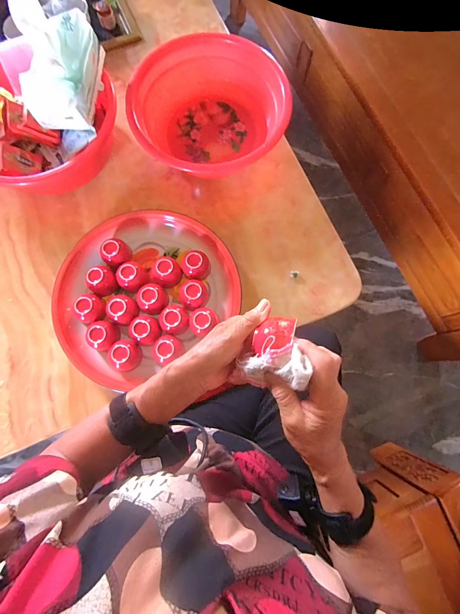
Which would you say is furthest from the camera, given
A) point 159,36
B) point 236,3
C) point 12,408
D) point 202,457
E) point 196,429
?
point 236,3

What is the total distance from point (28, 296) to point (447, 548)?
1.037 metres

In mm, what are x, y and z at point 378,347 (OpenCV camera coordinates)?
(576, 157, 1149)

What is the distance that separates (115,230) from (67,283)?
13.5cm

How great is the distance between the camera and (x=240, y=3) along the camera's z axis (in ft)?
4.759

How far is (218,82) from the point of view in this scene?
25.43 inches

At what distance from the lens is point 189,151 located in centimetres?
63.8

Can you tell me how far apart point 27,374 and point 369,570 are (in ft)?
1.932

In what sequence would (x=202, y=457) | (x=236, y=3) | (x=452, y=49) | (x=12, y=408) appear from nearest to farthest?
1. (x=202, y=457)
2. (x=12, y=408)
3. (x=452, y=49)
4. (x=236, y=3)

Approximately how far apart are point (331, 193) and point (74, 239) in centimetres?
110.9

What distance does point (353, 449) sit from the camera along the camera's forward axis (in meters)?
1.049

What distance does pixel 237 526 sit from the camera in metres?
0.261

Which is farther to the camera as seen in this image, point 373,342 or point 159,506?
point 373,342

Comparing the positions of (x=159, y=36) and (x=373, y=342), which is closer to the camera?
(x=159, y=36)

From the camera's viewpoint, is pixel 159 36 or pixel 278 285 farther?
pixel 159 36

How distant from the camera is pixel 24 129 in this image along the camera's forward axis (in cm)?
53.6

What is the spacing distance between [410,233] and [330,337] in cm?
43.4

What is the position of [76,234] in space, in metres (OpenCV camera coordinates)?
(-0.312, -0.148, 0.601)

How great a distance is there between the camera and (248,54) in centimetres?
58.6

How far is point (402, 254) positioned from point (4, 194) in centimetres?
115.1

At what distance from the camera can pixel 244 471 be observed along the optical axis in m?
0.393

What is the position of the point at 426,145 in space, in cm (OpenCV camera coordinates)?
(58.5, -48.1, 88.3)

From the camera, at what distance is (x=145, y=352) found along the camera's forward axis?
1.802ft
